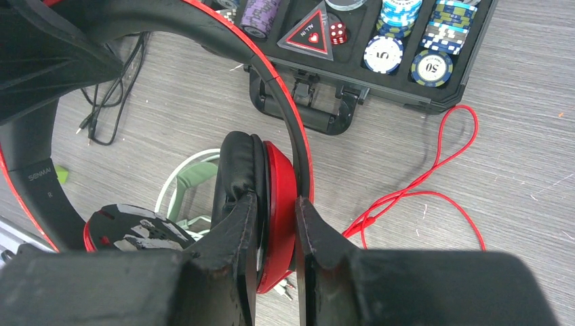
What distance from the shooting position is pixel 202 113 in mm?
433

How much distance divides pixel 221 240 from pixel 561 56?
41.4cm

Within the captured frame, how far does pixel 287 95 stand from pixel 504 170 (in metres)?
0.302

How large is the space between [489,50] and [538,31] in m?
0.049

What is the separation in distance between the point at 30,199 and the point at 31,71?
0.074 metres

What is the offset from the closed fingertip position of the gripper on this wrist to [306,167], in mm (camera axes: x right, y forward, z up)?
(15, 9, 18)

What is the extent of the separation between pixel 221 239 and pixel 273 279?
0.060 m

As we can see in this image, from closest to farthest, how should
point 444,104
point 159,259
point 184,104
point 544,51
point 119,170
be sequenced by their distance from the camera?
1. point 159,259
2. point 444,104
3. point 544,51
4. point 184,104
5. point 119,170

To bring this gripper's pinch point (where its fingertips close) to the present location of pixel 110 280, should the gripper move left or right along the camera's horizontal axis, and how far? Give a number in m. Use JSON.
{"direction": "left", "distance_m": 0.016}

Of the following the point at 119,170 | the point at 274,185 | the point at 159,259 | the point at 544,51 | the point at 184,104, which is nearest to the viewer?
the point at 159,259

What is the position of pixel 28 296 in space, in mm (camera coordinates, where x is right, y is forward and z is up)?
(-28, 32, -14)

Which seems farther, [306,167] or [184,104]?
[184,104]

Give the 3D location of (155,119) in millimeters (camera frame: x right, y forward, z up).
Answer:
(-200, 455, 73)

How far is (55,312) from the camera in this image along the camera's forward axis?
31mm

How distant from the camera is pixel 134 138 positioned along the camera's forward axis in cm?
46.5

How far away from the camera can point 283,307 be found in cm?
38.8

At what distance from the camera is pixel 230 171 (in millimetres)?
142

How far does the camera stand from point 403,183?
0.353 m

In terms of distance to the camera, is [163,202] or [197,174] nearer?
[197,174]

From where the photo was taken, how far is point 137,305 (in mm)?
33

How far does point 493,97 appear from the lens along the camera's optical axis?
1.081 ft

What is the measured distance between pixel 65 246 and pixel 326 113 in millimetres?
283

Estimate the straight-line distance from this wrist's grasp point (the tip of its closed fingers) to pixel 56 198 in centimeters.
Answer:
14.1

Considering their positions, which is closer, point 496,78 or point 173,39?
point 496,78

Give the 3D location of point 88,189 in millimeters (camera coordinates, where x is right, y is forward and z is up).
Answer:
(-328, 488, -38)

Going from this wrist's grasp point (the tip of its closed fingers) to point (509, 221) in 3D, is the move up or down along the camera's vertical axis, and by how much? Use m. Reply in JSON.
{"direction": "down", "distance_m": 0.042}

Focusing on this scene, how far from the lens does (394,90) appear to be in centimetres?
31.0
